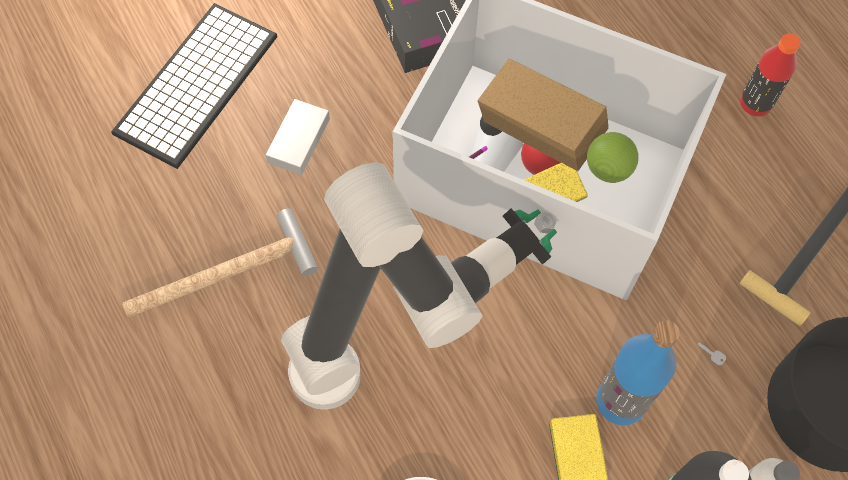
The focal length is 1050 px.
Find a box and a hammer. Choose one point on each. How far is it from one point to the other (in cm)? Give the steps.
Box: at (297, 137), depth ≈ 170.8 cm
Hammer: at (233, 267), depth ≈ 161.4 cm
Offset in the image plane ≈ 22.7 cm
Depth offset = 170.8 - 161.4 = 9.4 cm
Straight-line distance = sqrt(offset in the image plane^2 + depth offset^2) = sqrt(22.7^2 + 9.4^2) = 24.6 cm
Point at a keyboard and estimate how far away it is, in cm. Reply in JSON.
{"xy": [194, 85], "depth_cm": 176.3}
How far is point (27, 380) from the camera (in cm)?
155.9
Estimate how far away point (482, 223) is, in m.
1.619
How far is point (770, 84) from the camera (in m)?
1.684
